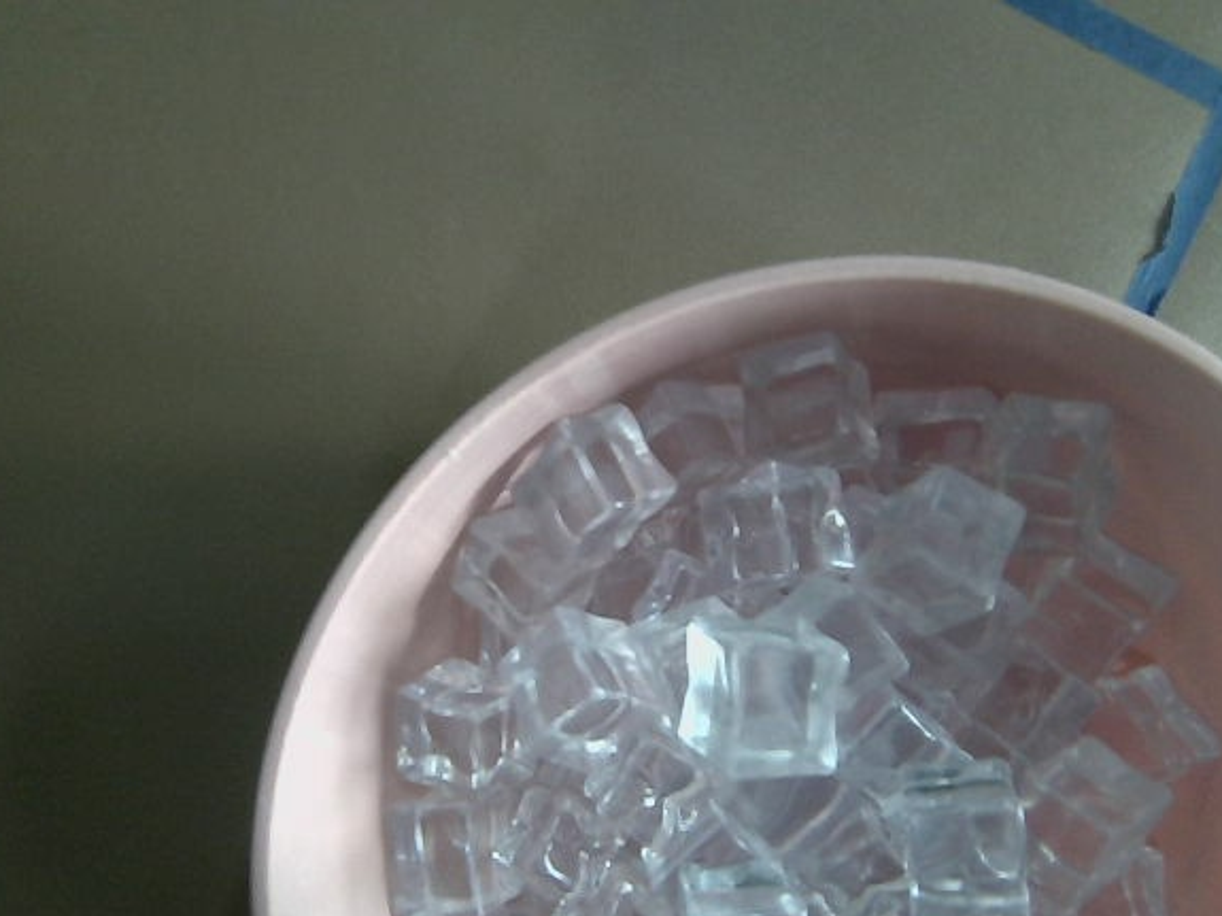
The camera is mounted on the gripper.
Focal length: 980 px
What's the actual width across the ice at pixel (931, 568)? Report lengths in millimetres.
25 millimeters
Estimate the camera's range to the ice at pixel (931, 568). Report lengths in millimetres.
185 millimeters
